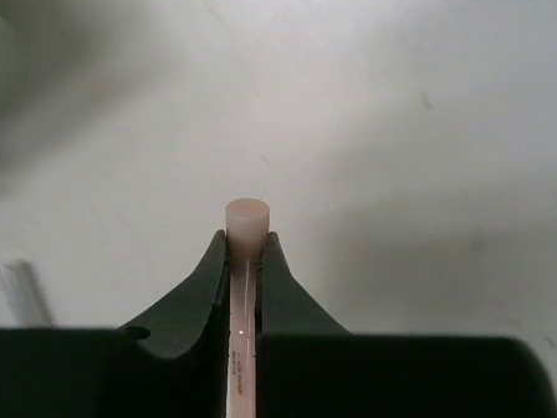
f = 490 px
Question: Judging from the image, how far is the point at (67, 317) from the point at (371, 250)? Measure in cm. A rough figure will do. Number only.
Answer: 18

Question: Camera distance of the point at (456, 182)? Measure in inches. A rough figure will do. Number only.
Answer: 8

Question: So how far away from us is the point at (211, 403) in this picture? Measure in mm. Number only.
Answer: 70

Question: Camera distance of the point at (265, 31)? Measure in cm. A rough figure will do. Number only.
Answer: 21

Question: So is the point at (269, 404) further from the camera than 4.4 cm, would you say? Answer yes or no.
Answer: No

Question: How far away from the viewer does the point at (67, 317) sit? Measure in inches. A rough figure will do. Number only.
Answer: 11

